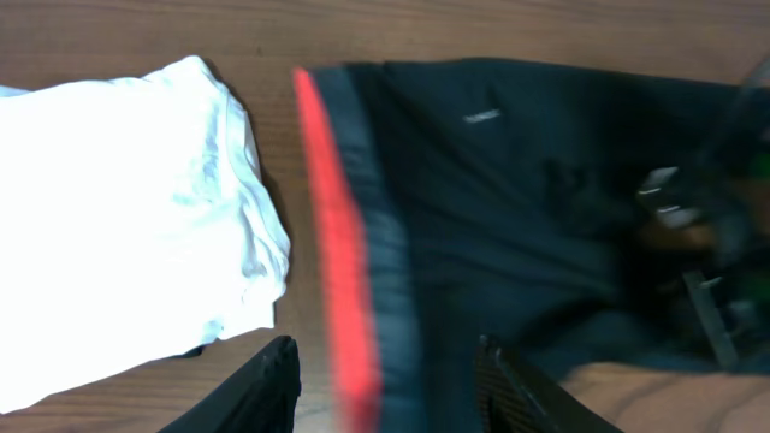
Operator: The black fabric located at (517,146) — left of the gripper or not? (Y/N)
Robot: N
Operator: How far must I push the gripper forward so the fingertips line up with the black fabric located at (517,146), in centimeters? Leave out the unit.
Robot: 30.2
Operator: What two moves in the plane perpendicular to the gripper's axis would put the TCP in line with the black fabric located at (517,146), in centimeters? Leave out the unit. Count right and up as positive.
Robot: 12.7, -3.3
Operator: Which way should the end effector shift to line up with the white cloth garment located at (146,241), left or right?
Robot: left
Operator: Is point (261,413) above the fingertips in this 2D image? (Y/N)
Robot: N
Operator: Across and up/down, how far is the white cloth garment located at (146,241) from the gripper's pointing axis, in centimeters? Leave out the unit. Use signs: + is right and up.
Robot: -16.2, -5.8
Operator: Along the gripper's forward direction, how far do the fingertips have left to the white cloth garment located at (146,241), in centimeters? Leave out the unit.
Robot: 15.6
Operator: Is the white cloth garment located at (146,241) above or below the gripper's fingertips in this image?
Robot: above
